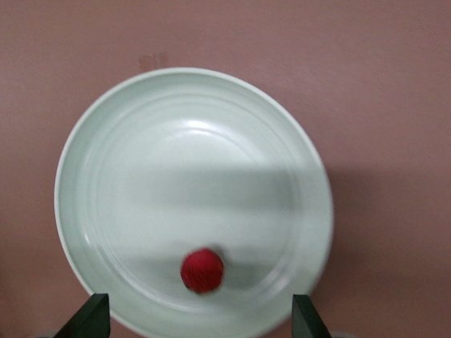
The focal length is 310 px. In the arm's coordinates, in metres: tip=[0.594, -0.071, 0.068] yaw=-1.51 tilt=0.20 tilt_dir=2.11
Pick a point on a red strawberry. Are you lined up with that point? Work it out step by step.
Red strawberry: pixel (203, 265)
Spot straight below the gripper: (223, 250)
Offset right in the picture ≈ -0.012 m
Offset up in the picture ≈ -0.006 m
Picture right, in the arm's axes = (cos(yaw), sin(yaw)) = (cos(-1.51), sin(-1.51)) = (0.061, -0.998)
Picture up, in the arm's axes = (-sin(yaw), cos(yaw)) = (0.998, 0.061)
Move = offset right × picture right + offset up × picture up = -0.012 × (0.061, -0.998) + (-0.006) × (0.998, 0.061) = (-0.007, 0.012) m
Target = tip + move = (0.594, -0.071) + (-0.007, 0.012) = (0.587, -0.059) m
Length of the move = √((-0.007)² + 0.012²) = 0.014 m
Lined up (within 0.02 m)? 0.014 < 0.02, so yes
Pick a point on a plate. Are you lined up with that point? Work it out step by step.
Plate: pixel (185, 160)
Spot straight below the gripper: (223, 250)
Offset right in the picture ≈ -0.027 m
Offset up in the picture ≈ 0.068 m
Picture right, in the arm's axes = (cos(yaw), sin(yaw)) = (cos(-1.51), sin(-1.51)) = (0.061, -0.998)
Picture up, in the arm's axes = (-sin(yaw), cos(yaw)) = (0.998, 0.061)
Move = offset right × picture right + offset up × picture up = -0.027 × (0.061, -0.998) + 0.068 × (0.998, 0.061) = (0.066, 0.031) m
Target = tip + move = (0.594, -0.071) + (0.066, 0.031) = (0.660, -0.040) m
Length of the move = √(0.066² + 0.031²) = 0.073 m
Lined up (within 0.02 m)? 0.073 ≥ 0.02, so no
